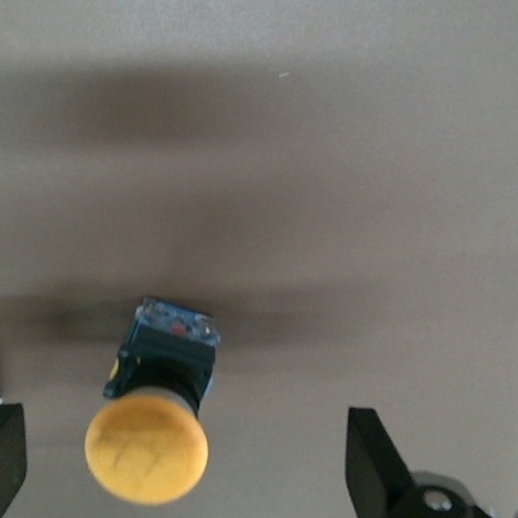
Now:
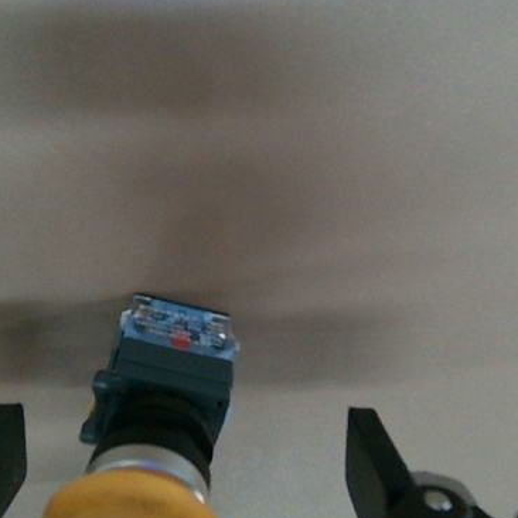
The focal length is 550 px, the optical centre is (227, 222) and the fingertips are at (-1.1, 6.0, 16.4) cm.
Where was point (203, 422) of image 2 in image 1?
[194, 382]
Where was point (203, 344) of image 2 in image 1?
[194, 334]
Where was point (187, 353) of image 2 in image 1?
[183, 338]
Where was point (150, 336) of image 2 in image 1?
[157, 325]
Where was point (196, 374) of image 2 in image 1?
[189, 352]
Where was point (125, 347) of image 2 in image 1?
[139, 331]
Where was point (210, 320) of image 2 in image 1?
[199, 319]
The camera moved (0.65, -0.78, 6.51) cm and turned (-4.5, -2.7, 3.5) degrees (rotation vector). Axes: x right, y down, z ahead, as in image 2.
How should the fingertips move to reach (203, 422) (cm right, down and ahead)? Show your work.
In image 1: (194, 382)
Lens distortion: small
Corrected for the turn = (194, 382) rotated by (4.5, 2.7, -3.5) degrees = (229, 337)
Shift in y = 337 - 422 = -85 px
Pixels from centre = 337 - 222 = 115 px
Depth = (focal length * move down - pixels from centre * move ahead) / shift = (550 * (-0.78) - 115 * 6.51) / (-85) = (-429 - 748.65) / (-85) = -1177.65 / (-85) = 13.9 cm
Right of the camera = (x - centre x) * depth / focal length = (203 - 227) * 13.9 / 550 = -0.6 cm
Down from the camera = (y - centre y) * depth / focal length = (422 - 222) * 13.9 / 550 = 5.1 cm
Offset = (right, down, depth) - fingertips = (-0.6, 5.1, 13.9) - (-1.1, 6.0, 16.4) = (0.5, -0.9, -2.5) cm
Between the fingers? maybe
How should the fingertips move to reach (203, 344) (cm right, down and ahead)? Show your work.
In image 1: (194, 334)
Lens distortion: small
Corrected for the turn = (194, 334) rotated by (4.5, 2.7, -3.5) degrees = (226, 291)
Shift in y = 291 - 344 = -53 px
Pixels from centre = 291 - 222 = 69 px
Depth = (focal length * move down - pixels from centre * move ahead) / shift = (550 * (-0.78) - 69 * 6.51) / (-53) = (-429 - 449.19) / (-53) = -878.19 / (-53) = 16.6 cm
Right of the camera = (x - centre x) * depth / focal length = (203 - 227) * 16.6 / 550 = -0.7 cm
Down from the camera = (y - centre y) * depth / focal length = (344 - 222) * 16.6 / 550 = 3.7 cm
Offset = (right, down, depth) - fingertips = (-0.7, 3.7, 16.6) - (-1.1, 6.0, 16.4) = (0.4, -2.3, 0.2) cm
Between the fingers? no
